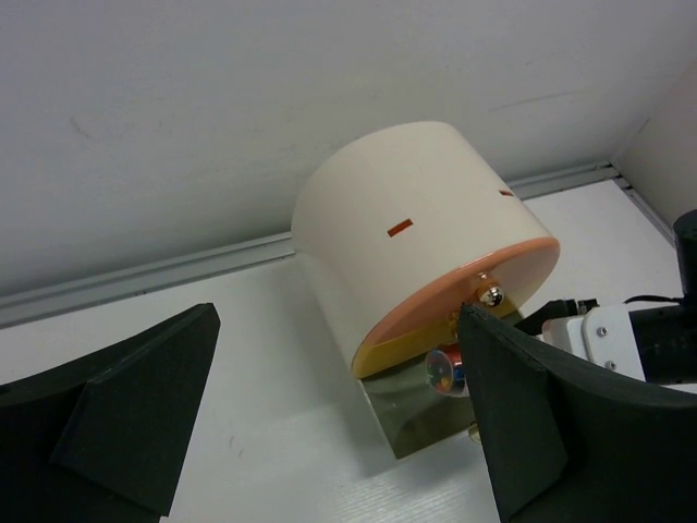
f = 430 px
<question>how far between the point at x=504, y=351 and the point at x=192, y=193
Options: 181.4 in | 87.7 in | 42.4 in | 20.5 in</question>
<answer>20.5 in</answer>
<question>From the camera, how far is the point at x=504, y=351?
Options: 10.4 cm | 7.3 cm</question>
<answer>10.4 cm</answer>
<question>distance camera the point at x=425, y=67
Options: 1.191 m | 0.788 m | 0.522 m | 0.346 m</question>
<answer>0.522 m</answer>
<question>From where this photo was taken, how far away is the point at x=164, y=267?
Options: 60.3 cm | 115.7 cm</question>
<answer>60.3 cm</answer>
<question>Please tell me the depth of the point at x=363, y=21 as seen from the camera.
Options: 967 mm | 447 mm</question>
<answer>447 mm</answer>
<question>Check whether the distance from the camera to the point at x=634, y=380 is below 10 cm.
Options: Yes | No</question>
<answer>Yes</answer>
